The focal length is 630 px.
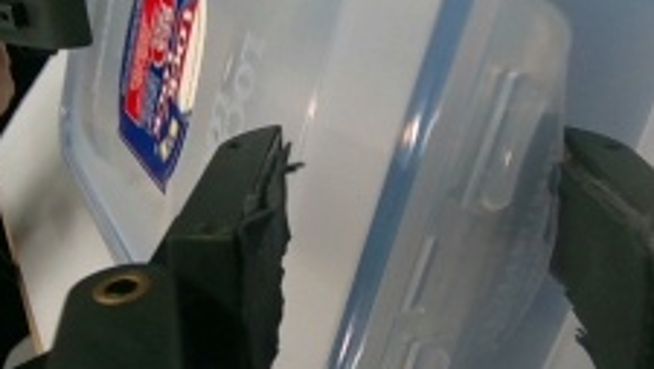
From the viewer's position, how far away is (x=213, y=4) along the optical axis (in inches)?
6.79

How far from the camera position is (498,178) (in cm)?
8.8

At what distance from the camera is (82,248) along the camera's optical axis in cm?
35.2

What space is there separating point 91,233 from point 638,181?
1.047 feet

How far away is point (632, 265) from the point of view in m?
0.07

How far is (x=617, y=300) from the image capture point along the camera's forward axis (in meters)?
0.08

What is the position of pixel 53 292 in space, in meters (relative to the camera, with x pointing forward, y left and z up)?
(0.359, 0.149, -0.058)

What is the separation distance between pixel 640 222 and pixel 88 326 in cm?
6.0

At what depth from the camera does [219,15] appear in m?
0.17

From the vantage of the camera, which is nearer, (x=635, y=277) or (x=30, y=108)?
(x=635, y=277)

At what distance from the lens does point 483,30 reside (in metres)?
0.08

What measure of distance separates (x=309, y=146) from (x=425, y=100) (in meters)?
0.04

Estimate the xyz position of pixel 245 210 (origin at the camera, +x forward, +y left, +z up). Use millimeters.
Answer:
(77, 10, -3)

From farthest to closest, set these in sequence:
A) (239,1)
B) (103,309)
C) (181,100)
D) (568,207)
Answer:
(181,100) > (239,1) > (568,207) > (103,309)

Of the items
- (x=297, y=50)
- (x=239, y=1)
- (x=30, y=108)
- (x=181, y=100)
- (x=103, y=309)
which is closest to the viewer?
(x=103, y=309)

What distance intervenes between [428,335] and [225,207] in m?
0.04

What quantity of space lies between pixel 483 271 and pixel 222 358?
4.2cm

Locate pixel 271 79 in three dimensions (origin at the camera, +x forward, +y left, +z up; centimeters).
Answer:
(14.1, 1.2, 2.4)

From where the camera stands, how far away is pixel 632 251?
0.07 metres

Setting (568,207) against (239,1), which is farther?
(239,1)

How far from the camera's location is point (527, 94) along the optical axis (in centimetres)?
8.4

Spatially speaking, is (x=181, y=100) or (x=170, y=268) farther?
(x=181, y=100)

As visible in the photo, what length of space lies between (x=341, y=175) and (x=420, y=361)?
31 millimetres
